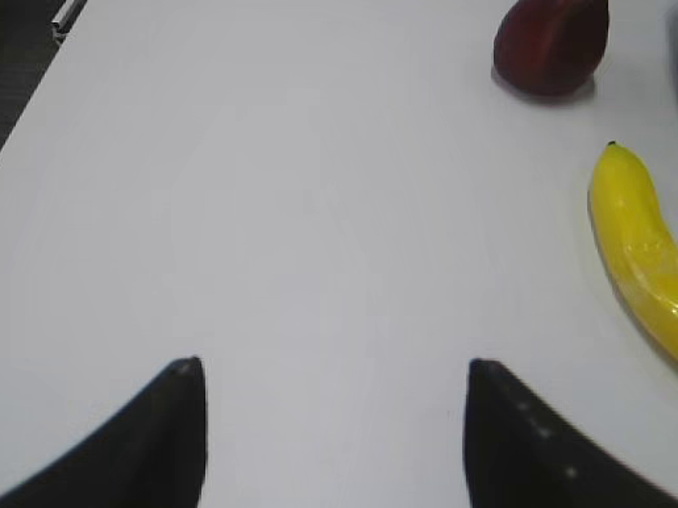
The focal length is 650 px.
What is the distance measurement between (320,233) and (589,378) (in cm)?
16.7

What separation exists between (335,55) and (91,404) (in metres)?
0.313

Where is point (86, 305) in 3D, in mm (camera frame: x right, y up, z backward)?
(-143, -29, -366)

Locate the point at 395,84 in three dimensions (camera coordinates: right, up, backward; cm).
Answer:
(4.2, 12.6, -48.0)

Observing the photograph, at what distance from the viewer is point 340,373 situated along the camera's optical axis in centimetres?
33.9

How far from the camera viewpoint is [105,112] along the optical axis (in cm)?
46.4

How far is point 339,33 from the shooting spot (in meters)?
0.520

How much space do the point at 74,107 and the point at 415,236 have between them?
269 mm

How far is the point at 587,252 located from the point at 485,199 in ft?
0.221

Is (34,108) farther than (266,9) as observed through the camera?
No

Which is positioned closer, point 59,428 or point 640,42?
point 59,428

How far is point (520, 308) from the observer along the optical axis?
14.23 inches

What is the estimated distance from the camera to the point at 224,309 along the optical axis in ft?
1.194

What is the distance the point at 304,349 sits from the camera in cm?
34.8

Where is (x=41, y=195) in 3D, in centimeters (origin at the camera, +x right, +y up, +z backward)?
(-19.3, 3.8, -41.7)

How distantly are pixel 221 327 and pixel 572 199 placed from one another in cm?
22.8

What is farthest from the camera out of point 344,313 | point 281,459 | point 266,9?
point 266,9

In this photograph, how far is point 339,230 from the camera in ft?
1.298

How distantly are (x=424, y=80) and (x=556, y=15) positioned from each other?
0.099 m

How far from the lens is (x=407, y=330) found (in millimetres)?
353

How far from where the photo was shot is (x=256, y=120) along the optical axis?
0.458 metres

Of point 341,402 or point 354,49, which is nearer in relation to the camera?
point 341,402

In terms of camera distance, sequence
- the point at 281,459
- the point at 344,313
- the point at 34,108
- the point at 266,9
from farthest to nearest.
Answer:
the point at 266,9 > the point at 34,108 > the point at 344,313 > the point at 281,459
